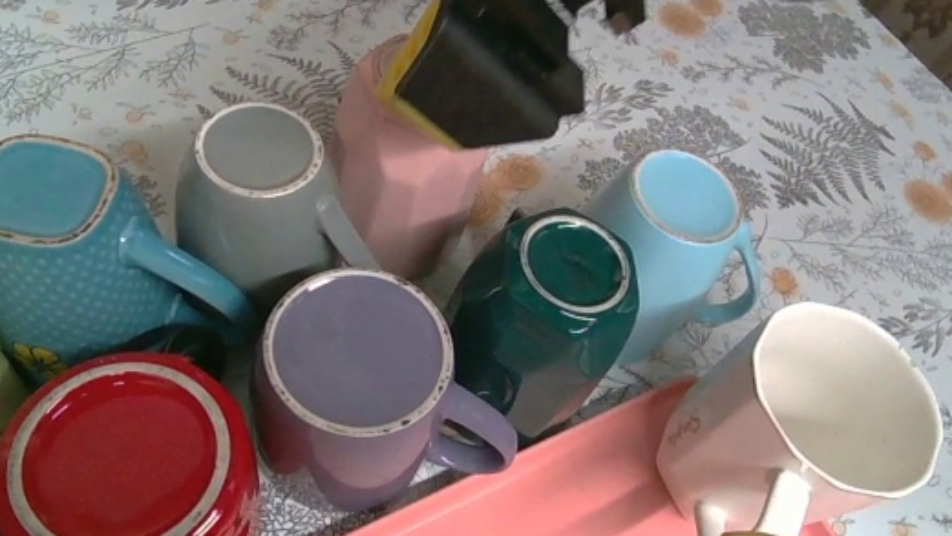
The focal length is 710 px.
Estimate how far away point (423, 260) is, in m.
0.388
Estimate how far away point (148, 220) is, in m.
0.288
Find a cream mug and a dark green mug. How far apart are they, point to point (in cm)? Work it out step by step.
Cream mug: pixel (812, 425), depth ≈ 33.3 cm
Dark green mug: pixel (545, 306), depth ≈ 27.5 cm
Difference across the image ≈ 14.4 cm
Depth difference = 33.3 - 27.5 = 5.8 cm
Distance = sqrt(difference across the image^2 + depth difference^2) = sqrt(14.4^2 + 5.8^2) = 15.5 cm
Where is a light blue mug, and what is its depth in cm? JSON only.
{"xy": [669, 203], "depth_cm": 32.9}
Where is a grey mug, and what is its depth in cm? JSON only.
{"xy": [260, 214], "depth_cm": 28.8}
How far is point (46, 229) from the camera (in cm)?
25.3
